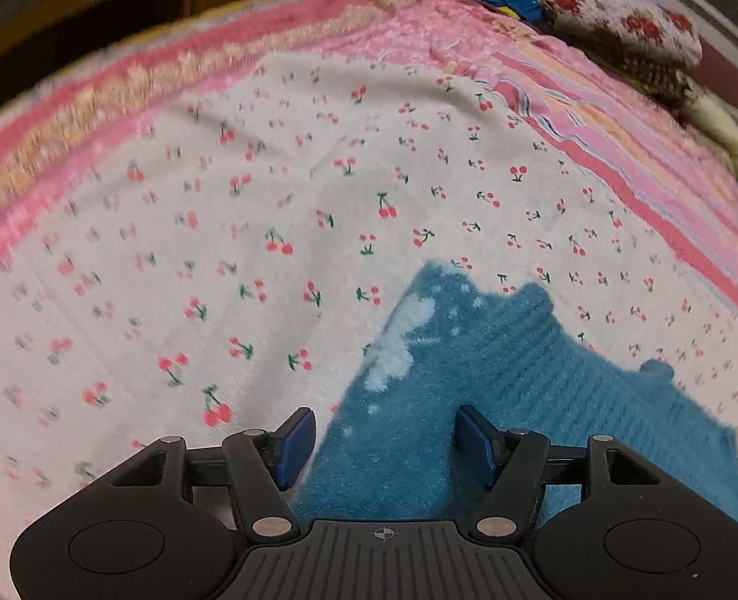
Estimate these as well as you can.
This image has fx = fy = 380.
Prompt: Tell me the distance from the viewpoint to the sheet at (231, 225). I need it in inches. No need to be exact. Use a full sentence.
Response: In camera coordinates, the sheet at (231, 225) has a depth of 8 inches.

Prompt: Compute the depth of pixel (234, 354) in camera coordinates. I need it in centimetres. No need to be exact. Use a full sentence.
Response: Relative to the camera, pixel (234, 354) sits at a depth of 16 centimetres.

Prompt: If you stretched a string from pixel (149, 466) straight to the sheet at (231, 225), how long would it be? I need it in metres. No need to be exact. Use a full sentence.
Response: From pixel (149, 466) to the sheet at (231, 225) it is 0.17 metres.

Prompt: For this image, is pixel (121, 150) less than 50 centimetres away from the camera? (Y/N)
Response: Y

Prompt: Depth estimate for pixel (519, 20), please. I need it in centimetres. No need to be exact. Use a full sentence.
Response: Along the camera's viewing axis, pixel (519, 20) is 106 centimetres out.

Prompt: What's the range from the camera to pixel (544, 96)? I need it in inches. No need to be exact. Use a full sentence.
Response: In this image, the depth of pixel (544, 96) is roughly 16 inches.

